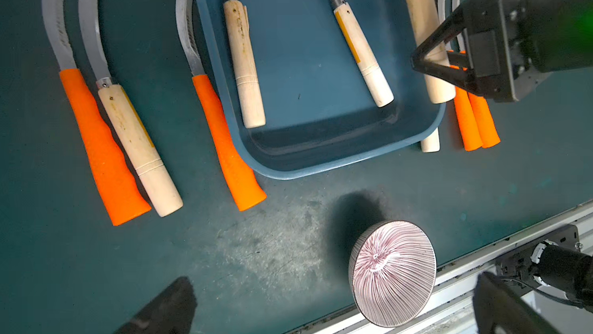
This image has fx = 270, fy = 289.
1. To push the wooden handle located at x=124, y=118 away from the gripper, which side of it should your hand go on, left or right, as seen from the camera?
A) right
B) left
A
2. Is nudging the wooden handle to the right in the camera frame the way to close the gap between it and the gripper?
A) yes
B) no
A
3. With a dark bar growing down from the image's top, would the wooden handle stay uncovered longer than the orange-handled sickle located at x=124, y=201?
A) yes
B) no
B
